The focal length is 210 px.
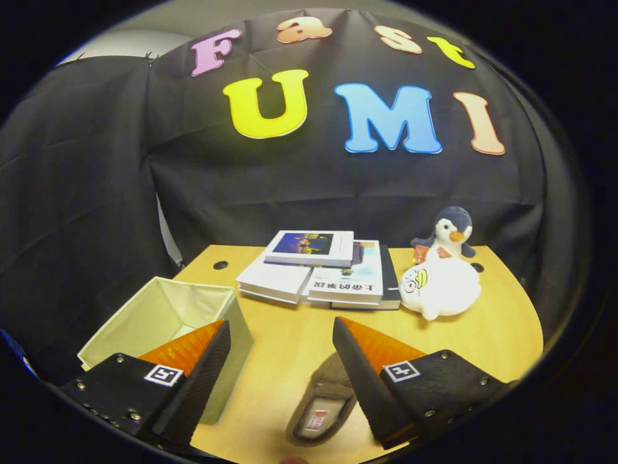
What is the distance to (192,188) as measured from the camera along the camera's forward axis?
724 millimetres

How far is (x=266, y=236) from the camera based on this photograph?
0.786 metres

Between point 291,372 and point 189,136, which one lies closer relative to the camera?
point 291,372

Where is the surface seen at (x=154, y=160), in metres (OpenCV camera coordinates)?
(-0.651, -0.366, 0.654)

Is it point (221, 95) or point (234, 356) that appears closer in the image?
point (234, 356)

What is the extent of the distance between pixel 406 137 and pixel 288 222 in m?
0.539

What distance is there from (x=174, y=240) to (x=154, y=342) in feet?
2.276

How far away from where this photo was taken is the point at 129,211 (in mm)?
603

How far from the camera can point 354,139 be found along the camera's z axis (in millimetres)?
581

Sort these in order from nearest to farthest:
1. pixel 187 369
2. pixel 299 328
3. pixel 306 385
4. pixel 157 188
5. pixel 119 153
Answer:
pixel 187 369
pixel 306 385
pixel 299 328
pixel 119 153
pixel 157 188

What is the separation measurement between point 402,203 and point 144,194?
1019 mm

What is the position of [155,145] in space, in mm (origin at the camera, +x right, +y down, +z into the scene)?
(-626, -430, 615)

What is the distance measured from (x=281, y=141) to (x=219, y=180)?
289 millimetres

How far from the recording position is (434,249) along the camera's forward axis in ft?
1.394

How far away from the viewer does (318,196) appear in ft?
2.264

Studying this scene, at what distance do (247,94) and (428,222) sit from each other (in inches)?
31.68

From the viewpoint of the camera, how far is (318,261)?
49.0 centimetres

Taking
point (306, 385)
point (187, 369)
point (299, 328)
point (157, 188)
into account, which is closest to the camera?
point (187, 369)

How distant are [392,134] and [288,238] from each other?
500mm

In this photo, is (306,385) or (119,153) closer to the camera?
(306,385)

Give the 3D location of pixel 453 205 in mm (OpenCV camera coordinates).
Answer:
(521, -108, 597)

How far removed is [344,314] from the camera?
0.411 m

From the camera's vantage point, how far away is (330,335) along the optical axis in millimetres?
356
